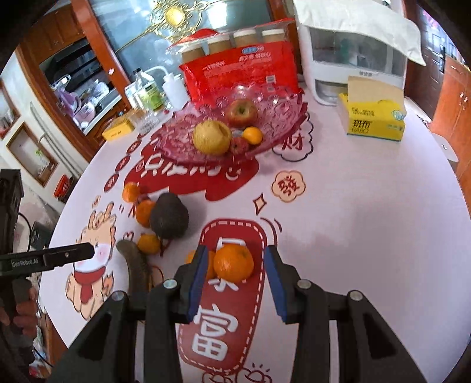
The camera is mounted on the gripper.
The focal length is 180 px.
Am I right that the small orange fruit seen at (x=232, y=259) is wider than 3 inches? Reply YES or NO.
NO

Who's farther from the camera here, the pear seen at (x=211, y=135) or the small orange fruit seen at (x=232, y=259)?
the pear

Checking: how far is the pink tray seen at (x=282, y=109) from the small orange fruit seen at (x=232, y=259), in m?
0.281 meters

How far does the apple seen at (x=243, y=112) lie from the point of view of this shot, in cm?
31.3 centimeters

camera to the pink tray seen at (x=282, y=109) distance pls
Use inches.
11.9 inches

